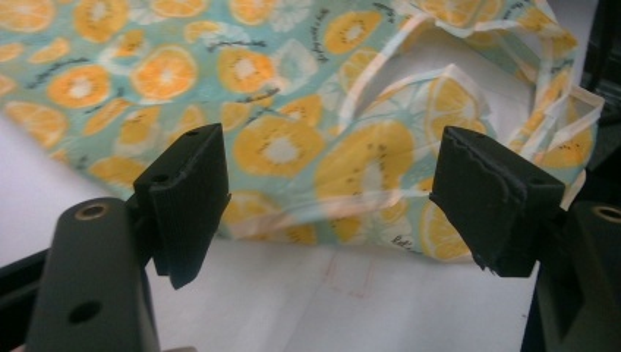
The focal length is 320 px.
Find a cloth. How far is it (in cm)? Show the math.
Pixel: (128, 71)
Edges: (27, 129), (593, 129)
Size in the image = 593 - 27 = 566 px
Actual size ≈ 39.7 cm
Distance from the camera = focal length × actual size / size in the image = 320 × 39.7 / 566 = 22.4 cm
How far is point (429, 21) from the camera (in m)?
0.24
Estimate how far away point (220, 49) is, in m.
0.25
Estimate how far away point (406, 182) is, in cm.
18.3
